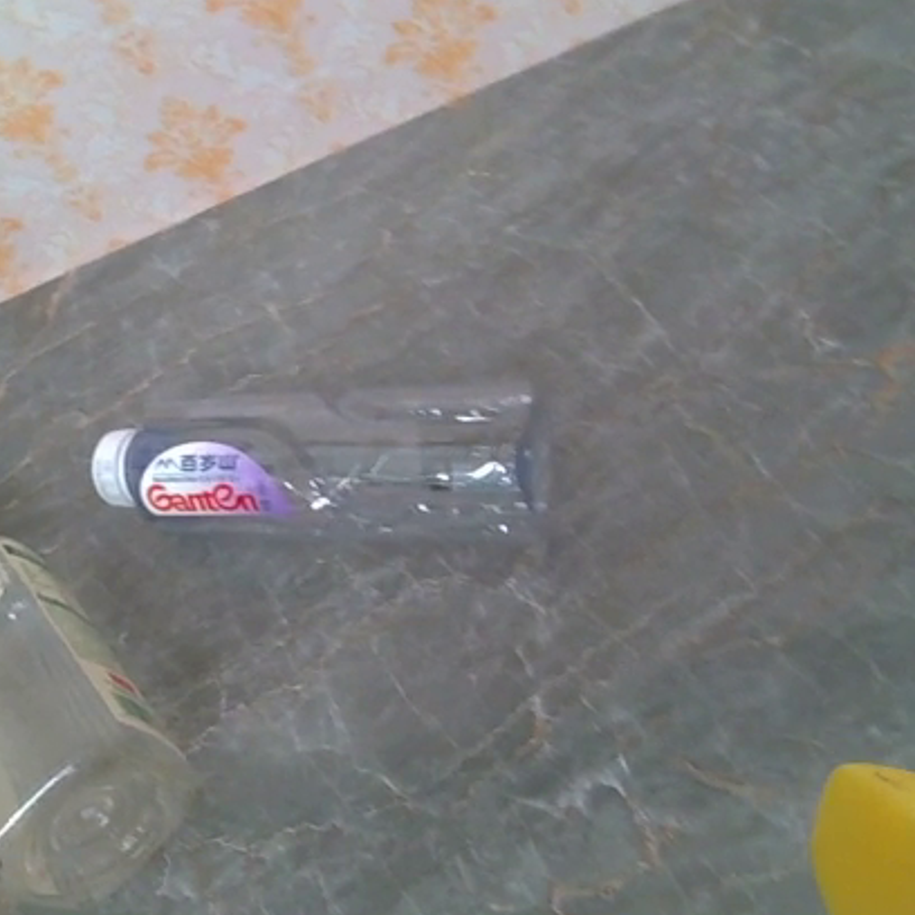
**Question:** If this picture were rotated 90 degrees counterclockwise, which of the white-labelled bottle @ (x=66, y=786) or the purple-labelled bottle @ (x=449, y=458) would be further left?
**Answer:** the purple-labelled bottle

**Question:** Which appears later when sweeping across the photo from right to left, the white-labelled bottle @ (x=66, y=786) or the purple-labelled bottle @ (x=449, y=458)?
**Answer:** the white-labelled bottle

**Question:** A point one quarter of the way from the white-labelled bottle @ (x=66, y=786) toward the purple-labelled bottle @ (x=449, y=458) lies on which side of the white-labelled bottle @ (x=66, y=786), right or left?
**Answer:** right

